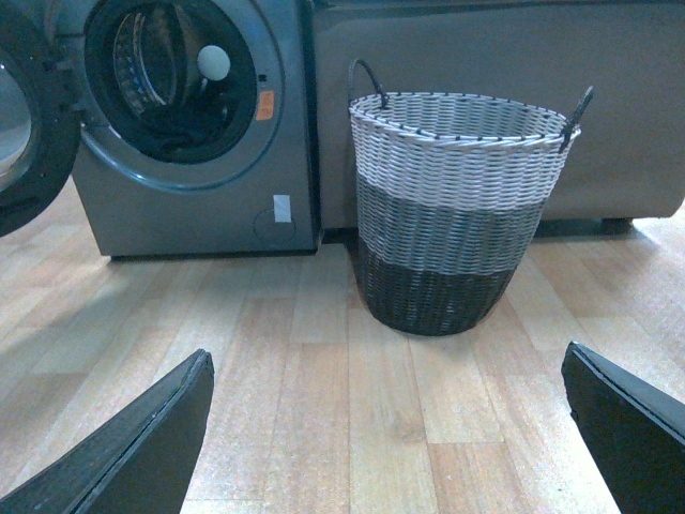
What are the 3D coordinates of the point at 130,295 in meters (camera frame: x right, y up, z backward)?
(-0.510, -0.078, -1.016)

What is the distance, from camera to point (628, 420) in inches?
3.11

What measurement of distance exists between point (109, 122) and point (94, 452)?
1.041 meters

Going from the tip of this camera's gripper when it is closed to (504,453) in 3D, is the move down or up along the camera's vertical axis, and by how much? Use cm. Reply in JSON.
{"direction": "down", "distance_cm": 26.4}

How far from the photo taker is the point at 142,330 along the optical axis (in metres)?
0.905

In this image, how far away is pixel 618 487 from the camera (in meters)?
0.082

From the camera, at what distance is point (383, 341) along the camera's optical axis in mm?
867

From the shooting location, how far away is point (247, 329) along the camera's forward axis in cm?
90.2

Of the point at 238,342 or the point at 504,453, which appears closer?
the point at 504,453

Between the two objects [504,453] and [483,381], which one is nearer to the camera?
[504,453]

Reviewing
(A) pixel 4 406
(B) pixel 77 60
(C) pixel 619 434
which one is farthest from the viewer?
(B) pixel 77 60

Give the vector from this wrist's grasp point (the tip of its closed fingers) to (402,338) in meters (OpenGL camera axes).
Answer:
(0.115, -0.134, -0.769)

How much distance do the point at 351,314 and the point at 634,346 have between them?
569 millimetres

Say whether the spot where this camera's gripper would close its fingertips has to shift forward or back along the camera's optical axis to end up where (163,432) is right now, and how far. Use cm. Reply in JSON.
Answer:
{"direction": "back", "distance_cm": 2.3}

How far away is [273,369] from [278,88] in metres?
0.579

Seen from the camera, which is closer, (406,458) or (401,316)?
(406,458)

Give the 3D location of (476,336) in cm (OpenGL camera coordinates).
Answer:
(27.3, -15.2, -86.9)

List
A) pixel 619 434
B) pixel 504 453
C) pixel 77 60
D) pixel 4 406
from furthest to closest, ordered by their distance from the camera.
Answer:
pixel 77 60
pixel 4 406
pixel 504 453
pixel 619 434

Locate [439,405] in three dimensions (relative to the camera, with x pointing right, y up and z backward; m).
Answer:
(0.164, -0.244, -0.724)

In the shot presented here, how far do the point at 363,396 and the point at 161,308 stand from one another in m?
0.518

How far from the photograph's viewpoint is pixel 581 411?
0.296ft

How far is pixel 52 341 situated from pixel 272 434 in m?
0.546

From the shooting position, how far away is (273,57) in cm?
86.6

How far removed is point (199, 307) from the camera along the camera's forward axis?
96.9 cm

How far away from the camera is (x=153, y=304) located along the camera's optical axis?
3.216 ft

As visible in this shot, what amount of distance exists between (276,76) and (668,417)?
36.65 inches

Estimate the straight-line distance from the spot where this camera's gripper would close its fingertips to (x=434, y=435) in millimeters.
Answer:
638
